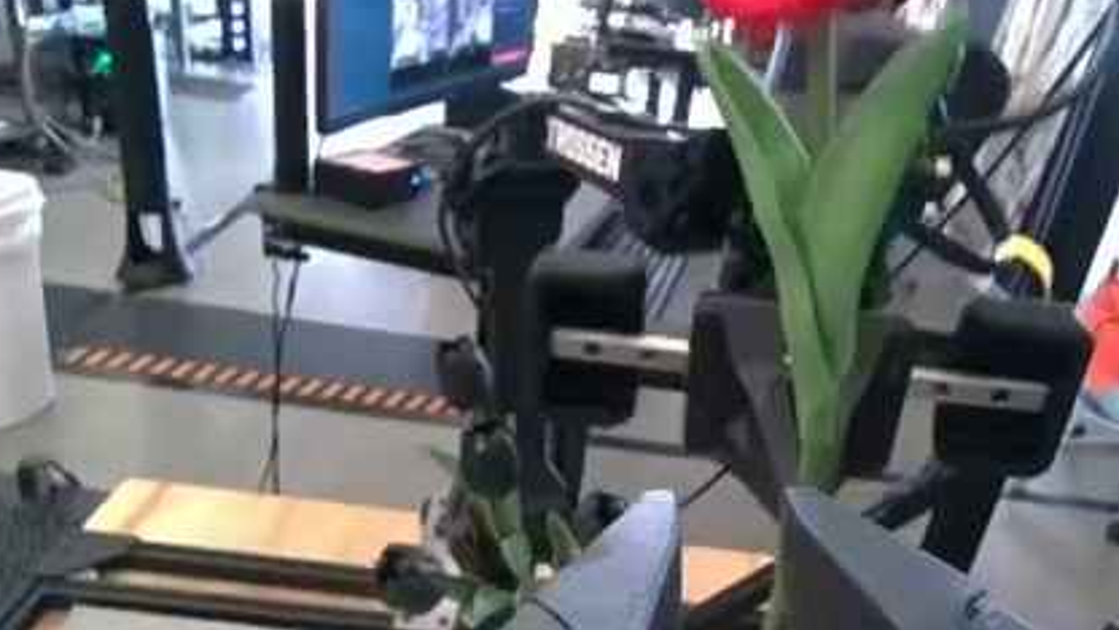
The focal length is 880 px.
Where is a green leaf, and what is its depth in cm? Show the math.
Pixel: (856, 173)
Edge pixels: (818, 165), (897, 193)
Size in the image = sqrt((897 - 818)^2 + (193 - 165)^2) = 84 px
Physical size ≈ 1.6 cm
Depth = focal length * physical size / size in the image = 880 * 1.6 / 84 = 16.8 cm
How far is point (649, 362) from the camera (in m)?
0.30
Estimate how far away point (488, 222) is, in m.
0.61
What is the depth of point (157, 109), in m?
2.88
